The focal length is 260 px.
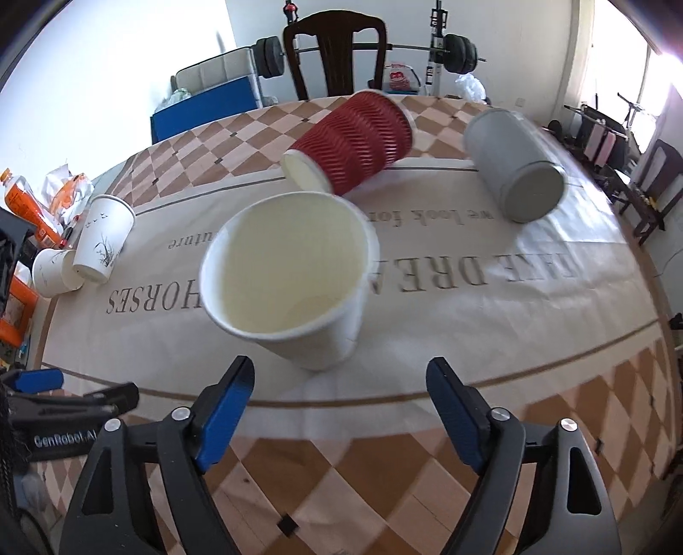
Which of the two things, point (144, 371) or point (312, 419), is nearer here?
point (312, 419)

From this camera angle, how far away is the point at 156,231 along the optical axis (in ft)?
0.842

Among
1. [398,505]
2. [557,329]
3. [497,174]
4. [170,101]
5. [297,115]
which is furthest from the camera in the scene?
[170,101]

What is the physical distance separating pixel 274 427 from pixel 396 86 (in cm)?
200.5

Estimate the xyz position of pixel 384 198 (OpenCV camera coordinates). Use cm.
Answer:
(4.4, -8.8, 24.1)

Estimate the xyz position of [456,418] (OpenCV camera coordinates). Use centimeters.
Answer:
(3.8, 4.1, 7.1)

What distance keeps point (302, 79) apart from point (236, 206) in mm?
1000

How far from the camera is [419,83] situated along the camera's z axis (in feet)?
4.912

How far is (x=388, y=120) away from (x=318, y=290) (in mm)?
170

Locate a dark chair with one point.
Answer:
(337, 56)

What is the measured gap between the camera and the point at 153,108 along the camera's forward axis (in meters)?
0.705

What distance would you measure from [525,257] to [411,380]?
158 millimetres

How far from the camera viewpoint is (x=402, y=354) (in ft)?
0.549

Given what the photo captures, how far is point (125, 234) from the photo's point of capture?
243mm

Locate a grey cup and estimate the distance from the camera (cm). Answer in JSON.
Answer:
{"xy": [512, 162], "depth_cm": 17.5}

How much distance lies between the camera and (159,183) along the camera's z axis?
0.315m

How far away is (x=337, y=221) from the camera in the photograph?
4.69 inches

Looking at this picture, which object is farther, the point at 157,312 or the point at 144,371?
the point at 157,312

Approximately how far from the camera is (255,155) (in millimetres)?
308

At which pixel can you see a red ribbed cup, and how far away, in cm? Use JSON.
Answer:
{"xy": [359, 141], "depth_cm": 19.7}
